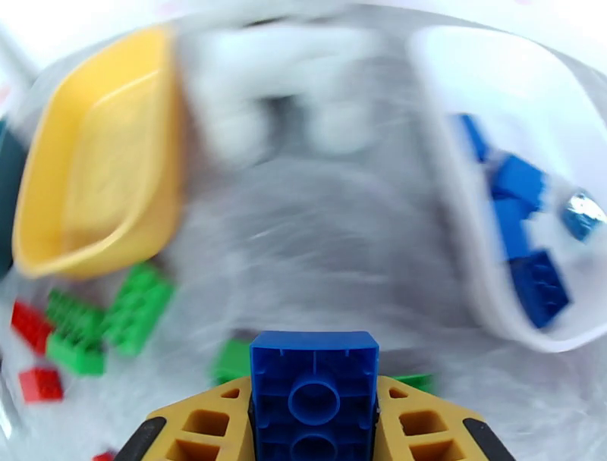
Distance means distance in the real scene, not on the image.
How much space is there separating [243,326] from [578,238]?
26.1cm

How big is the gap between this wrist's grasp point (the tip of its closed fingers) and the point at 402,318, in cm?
11.7

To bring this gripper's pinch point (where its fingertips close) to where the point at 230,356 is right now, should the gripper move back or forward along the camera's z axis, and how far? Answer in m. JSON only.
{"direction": "forward", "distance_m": 0.084}

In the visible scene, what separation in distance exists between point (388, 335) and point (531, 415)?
0.441 ft

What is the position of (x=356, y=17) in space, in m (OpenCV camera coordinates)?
(0.051, -0.248, 0.302)

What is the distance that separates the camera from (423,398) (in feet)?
0.241

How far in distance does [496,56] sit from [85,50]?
23.98 inches

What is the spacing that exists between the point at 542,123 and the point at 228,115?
0.920 ft

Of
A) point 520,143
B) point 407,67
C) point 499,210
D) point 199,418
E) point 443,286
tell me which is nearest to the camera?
point 199,418

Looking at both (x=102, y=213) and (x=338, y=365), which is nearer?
(x=338, y=365)

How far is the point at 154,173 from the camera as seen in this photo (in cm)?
17.0

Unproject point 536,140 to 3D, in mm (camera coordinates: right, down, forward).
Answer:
(204, -83, 225)

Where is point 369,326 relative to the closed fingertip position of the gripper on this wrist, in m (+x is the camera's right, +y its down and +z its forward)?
(0.034, 0.010, 0.103)

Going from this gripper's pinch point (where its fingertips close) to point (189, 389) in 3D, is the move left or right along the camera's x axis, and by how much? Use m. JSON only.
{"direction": "left", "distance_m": 0.086}

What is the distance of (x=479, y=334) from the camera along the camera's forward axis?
183 millimetres

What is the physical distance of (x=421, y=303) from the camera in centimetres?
19.5

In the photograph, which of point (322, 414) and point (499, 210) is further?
point (499, 210)

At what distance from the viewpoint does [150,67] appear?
281 millimetres

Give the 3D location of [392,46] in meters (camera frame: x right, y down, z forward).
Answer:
(0.083, -0.190, 0.278)

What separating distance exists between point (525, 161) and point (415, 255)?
10.8 centimetres

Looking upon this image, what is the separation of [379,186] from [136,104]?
26.1 centimetres

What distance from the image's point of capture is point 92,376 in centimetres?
19.3

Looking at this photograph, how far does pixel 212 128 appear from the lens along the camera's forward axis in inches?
8.56

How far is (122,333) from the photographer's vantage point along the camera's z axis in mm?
185

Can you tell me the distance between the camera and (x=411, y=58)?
0.271m

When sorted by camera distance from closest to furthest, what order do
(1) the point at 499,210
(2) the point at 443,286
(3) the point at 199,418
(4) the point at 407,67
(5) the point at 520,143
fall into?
(3) the point at 199,418 < (1) the point at 499,210 < (2) the point at 443,286 < (5) the point at 520,143 < (4) the point at 407,67

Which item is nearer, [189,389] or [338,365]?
[338,365]
